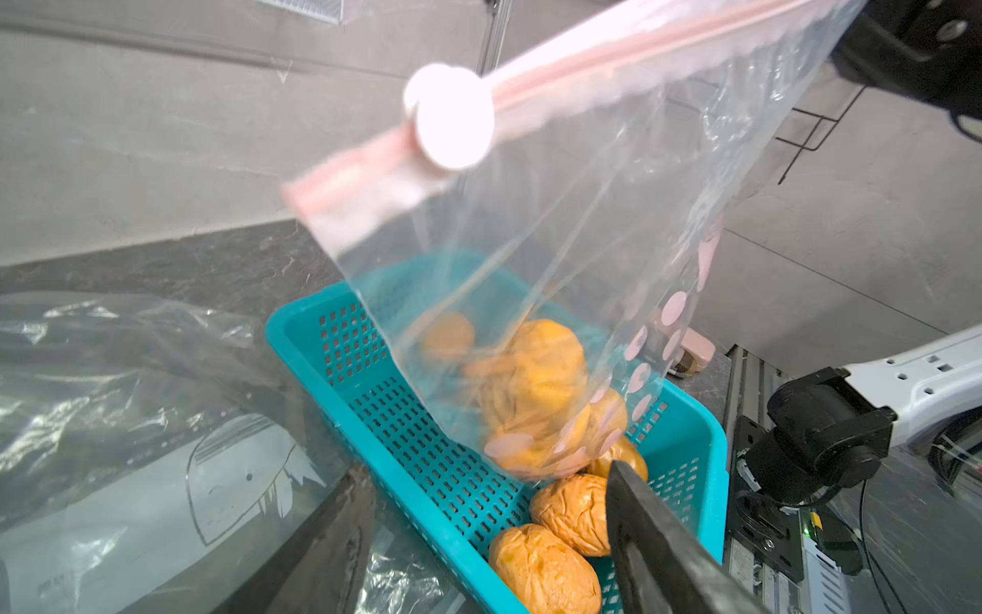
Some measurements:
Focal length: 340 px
How much farther forward along the gripper's pointing direction is the basket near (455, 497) than the fingertips?
Options: 26.0 centimetres | 49.9 centimetres | 13.6 centimetres | 7.1 centimetres
Answer: 13.6 centimetres
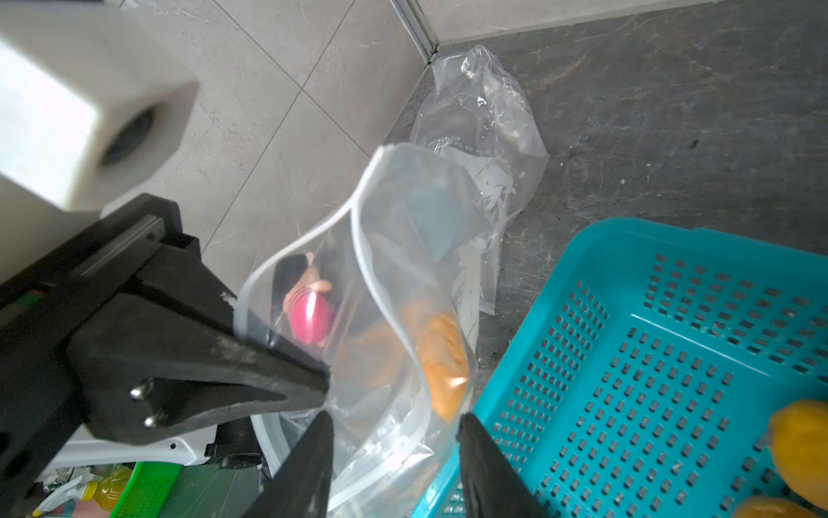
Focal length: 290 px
How much farther forward along the gripper's pointing direction is the bag near (475, 126) than the fingertips?
Options: 41.5 centimetres | 82.2 centimetres
Answer: 41.5 centimetres
